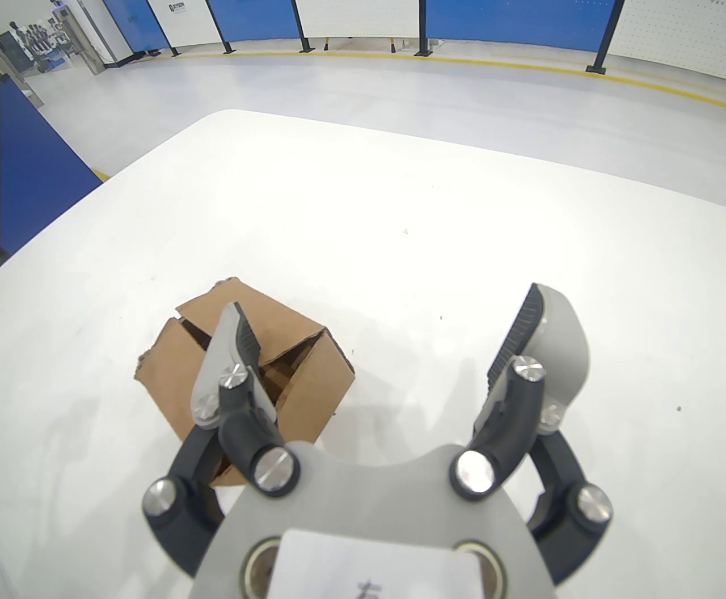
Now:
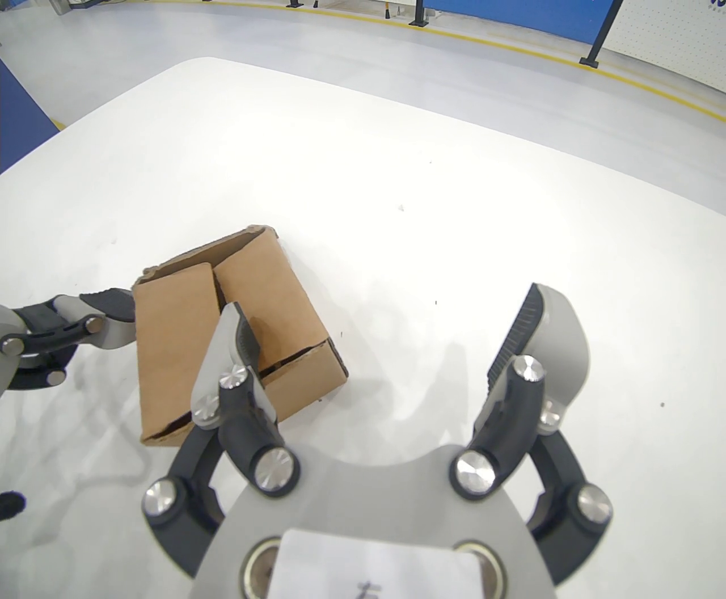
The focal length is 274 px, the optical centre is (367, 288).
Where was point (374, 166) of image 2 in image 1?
[380, 194]
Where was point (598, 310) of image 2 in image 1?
[607, 317]
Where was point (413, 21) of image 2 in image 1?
[418, 52]
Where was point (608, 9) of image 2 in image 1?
[609, 17]
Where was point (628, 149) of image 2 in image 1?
[646, 151]
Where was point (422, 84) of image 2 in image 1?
[430, 110]
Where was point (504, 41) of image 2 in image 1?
[508, 60]
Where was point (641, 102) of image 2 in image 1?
[655, 103]
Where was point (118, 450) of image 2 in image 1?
[155, 463]
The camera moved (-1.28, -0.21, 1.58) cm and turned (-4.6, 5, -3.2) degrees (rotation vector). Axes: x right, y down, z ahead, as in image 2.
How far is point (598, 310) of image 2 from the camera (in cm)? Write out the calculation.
Same point in image 1: (607, 317)
Lens distortion: small
Without the rotation = (607, 317) rotated by (4.6, -5, 3.2) degrees = (565, 305)
Disparity in x = 565 − 598 = -33 px
Pixels from centre = 565 − 367 = 198 px
Depth = (focal length × move right − pixels from centre × move ahead) ÷ disparity = (274 × (-1.28) − 198 × 1.58) ÷ (-33) = (-350.72 − 312.84) ÷ (-33) = -663.56 ÷ (-33) = 20.1 cm
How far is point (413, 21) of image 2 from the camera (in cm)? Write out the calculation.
Same point in image 1: (418, 52)
Lens distortion: too large to triangulate
Depth ≈ 222.7 cm
